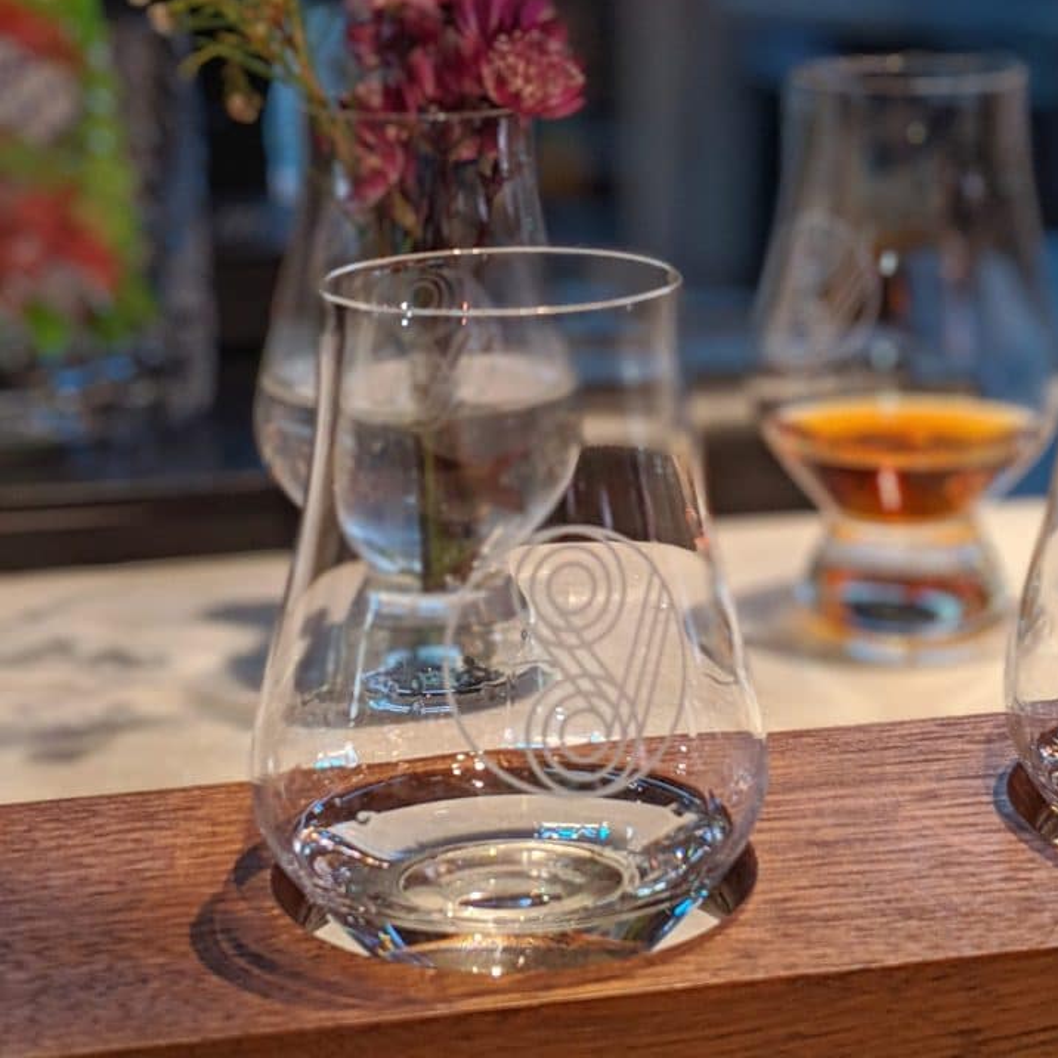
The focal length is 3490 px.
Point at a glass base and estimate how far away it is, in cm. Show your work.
Pixel: (506, 871)
Opposite edges: (297, 871), (720, 856)
Size in pixels = sqrt((720 - 297)^2 + (871 - 856)^2) = 423 px
Real size ≈ 5.8 cm
Distance from the camera = focal length * real size / size in pixels = 3490 * 5.8 / 423 = 47.9 cm
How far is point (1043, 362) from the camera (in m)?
0.693
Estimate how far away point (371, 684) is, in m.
0.479
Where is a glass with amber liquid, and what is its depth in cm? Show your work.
Pixel: (906, 342)
Opposite edges: (897, 659), (910, 55)
Size in pixels = sqrt((910 - 897)^2 + (659 - 55)^2) = 604 px
Real size ≈ 12.0 cm
Distance from the camera = focal length * real size / size in pixels = 3490 * 12.0 / 604 = 69.3 cm
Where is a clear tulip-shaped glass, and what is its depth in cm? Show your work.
Pixel: (507, 622)
Opposite edges: (501, 253), (513, 968)
Size in pixels = sqrt((513 - 501)^2 + (968 - 253)^2) = 715 px
Real size ≈ 9.8 cm
Distance from the camera = focal length * real size / size in pixels = 3490 * 9.8 / 715 = 47.8 cm
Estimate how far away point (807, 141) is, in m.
0.700
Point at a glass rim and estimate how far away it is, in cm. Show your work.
Pixel: (503, 311)
Opposite edges: (318, 290), (678, 278)
Size in pixels = sqrt((678 - 318)^2 + (290 - 278)^2) = 360 px
Real size ≈ 5.0 cm
Distance from the camera = focal length * real size / size in pixels = 3490 * 5.0 / 360 = 48.5 cm
